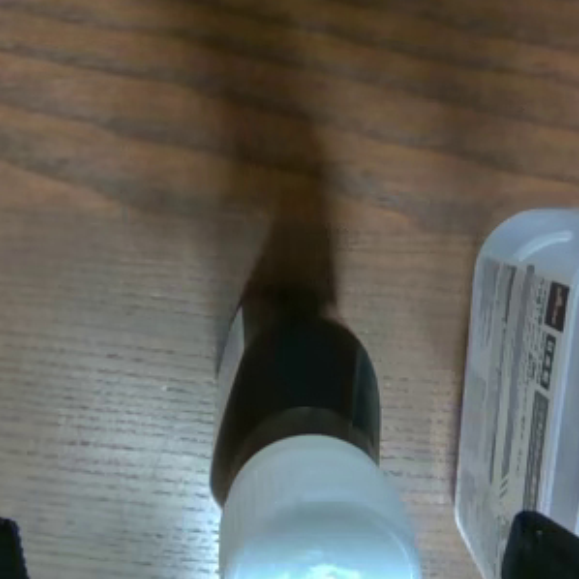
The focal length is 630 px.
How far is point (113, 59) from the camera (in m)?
0.176
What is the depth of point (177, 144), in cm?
18.2
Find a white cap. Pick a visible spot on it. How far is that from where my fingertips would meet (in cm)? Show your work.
Where the fingertips would meet: at (243, 546), depth ≈ 9.5 cm
White cap: at (318, 562), depth ≈ 8.7 cm
Ahead = object depth − fingertip depth = 8.7 − 9.5 = -0.8 cm
Right of the fingertips ≈ 1.1 cm
Down from the fingertips ≈ -0.1 cm
Total distance = √(ahead² + right² + down²) = √((-0.8)² + 1.1² + (-0.1)²) = 1.4 cm
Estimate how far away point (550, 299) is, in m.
0.136
